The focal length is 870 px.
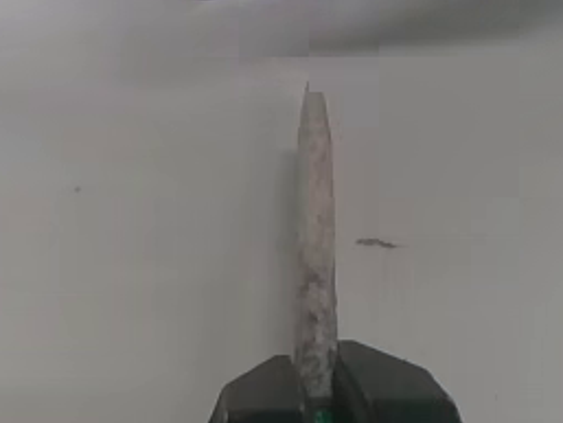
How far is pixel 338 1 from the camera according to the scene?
0.552 ft

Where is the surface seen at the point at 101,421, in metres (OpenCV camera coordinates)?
(-0.023, 0.027, 0.109)

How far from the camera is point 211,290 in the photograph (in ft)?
0.403

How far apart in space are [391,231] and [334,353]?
0.131 feet

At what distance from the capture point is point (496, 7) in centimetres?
16.4

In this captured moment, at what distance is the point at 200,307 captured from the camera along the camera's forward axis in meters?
0.121

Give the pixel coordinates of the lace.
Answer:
[309,248]

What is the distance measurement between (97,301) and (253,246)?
0.024m

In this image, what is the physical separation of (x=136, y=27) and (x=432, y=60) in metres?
0.054

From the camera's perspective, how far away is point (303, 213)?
0.108 metres

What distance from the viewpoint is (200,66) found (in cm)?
15.7

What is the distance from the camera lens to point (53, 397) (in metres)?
0.111

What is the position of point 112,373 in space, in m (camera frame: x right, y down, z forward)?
(-0.023, 0.022, 0.114)

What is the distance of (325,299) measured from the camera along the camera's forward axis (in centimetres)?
9.8

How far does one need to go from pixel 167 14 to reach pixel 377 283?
7.2 cm
